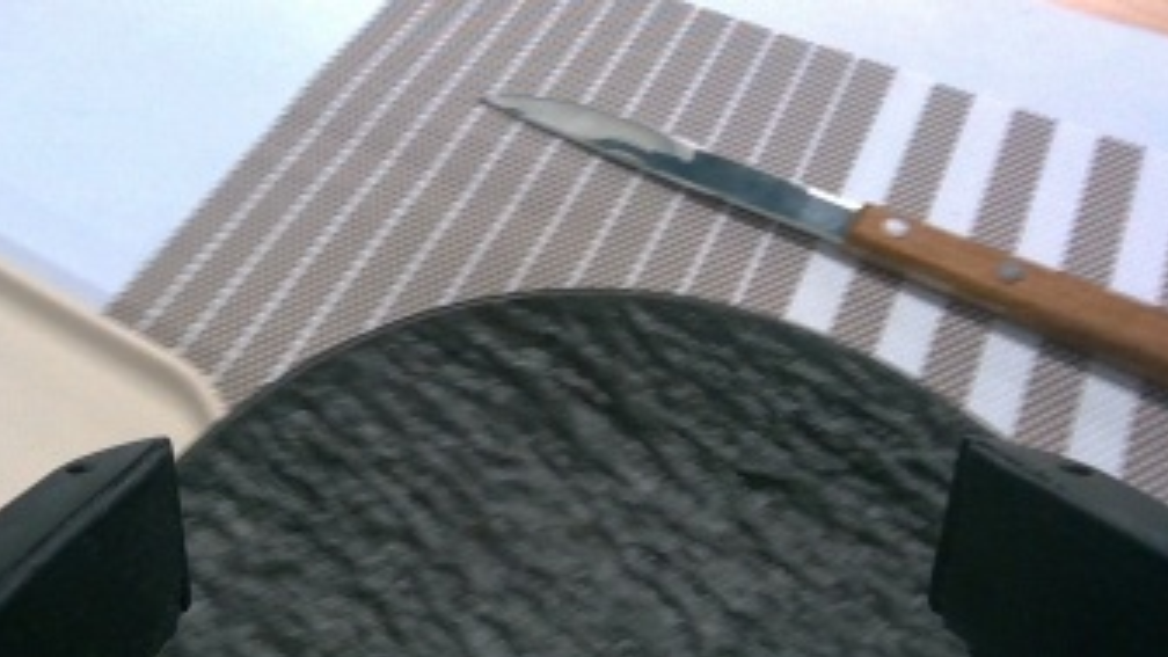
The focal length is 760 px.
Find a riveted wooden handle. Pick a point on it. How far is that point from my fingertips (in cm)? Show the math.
Where the fingertips would meet: at (545, 460), depth ≈ 11.2 cm
Riveted wooden handle: at (1155, 342), depth ≈ 16.7 cm
Forward = object depth − fingertip depth = 16.7 − 11.2 = 5.5 cm
Right of the fingertips ≈ 14.0 cm
Down from the fingertips ≈ -2.3 cm
Straight-line distance = √(forward² + right² + down²) = √(5.5² + 14.0² + (-2.3)²) = 15.2 cm
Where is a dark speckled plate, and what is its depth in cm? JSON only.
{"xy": [564, 516], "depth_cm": 15.0}
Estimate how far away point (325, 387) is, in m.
0.15
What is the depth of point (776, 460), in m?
0.15
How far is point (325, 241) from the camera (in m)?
0.20
